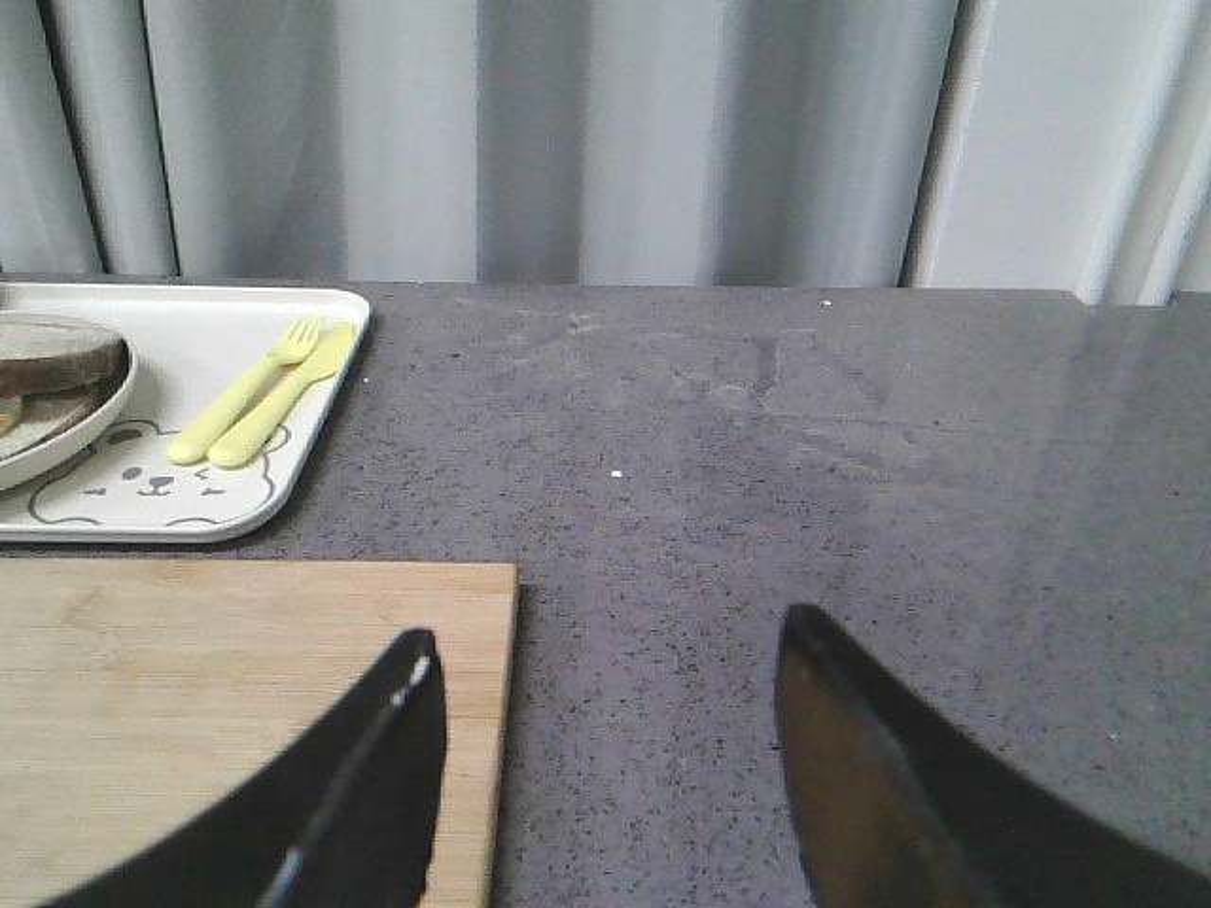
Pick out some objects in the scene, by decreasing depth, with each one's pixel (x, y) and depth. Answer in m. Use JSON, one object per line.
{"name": "white tray", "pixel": [190, 343], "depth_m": 0.593}
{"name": "yellow plastic knife", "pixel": [243, 441], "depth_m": 0.489}
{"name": "yellow plastic fork", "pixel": [192, 443], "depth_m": 0.486}
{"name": "white plate", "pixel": [122, 394], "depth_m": 0.485}
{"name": "brown bread sandwich", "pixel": [55, 371], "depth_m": 0.471}
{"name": "wooden cutting board", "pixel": [135, 695], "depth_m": 0.339}

